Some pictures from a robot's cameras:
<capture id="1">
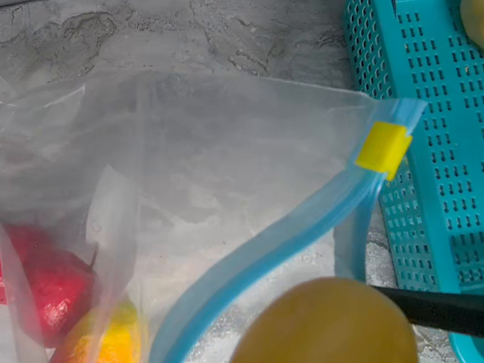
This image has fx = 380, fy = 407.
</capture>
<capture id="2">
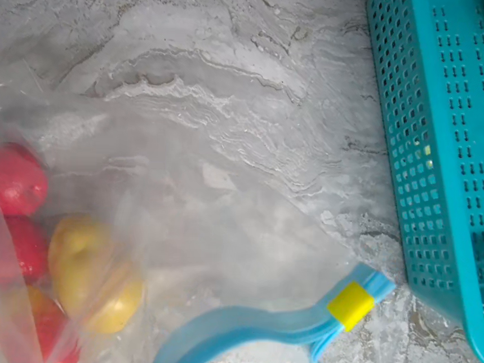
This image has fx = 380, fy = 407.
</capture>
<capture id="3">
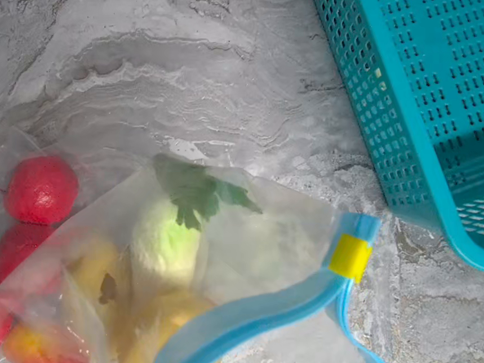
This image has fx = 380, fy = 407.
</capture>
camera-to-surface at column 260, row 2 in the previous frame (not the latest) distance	0.402 m
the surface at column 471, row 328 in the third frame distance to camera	0.393 m
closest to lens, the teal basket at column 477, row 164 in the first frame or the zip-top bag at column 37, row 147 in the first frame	The zip-top bag
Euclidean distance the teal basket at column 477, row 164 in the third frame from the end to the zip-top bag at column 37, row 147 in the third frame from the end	0.424 m
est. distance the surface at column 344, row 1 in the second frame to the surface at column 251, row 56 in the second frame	0.114 m
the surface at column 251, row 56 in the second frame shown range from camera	0.389 m
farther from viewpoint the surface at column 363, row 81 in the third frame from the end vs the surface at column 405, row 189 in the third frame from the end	The surface at column 363, row 81 in the third frame from the end
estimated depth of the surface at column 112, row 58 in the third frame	0.350 m
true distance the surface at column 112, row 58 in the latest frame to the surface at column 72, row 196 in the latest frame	0.136 m
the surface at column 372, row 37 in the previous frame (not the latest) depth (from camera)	0.414 m
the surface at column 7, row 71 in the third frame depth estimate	0.323 m
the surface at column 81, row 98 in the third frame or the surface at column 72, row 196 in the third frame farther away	The surface at column 81, row 98 in the third frame
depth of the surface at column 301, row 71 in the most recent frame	0.394 m
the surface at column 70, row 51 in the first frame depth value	0.358 m
